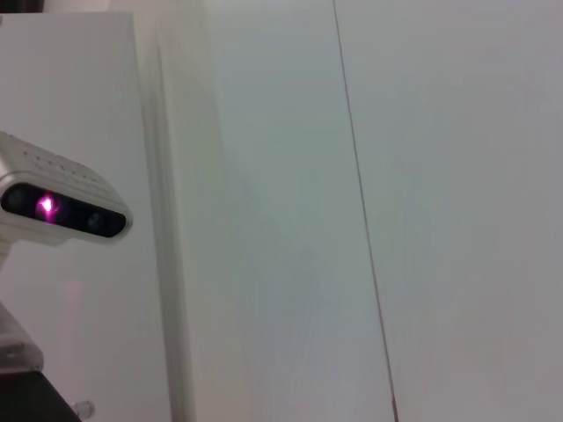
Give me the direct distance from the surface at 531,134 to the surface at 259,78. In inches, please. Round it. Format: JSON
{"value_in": 16}

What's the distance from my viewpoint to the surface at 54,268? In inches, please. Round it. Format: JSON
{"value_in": 40}

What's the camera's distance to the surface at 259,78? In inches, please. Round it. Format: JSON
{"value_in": 28}

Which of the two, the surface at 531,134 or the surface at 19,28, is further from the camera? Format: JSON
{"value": "surface at 19,28"}

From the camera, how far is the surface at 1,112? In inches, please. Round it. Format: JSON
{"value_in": 41}

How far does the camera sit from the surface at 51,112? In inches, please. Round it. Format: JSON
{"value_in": 41}

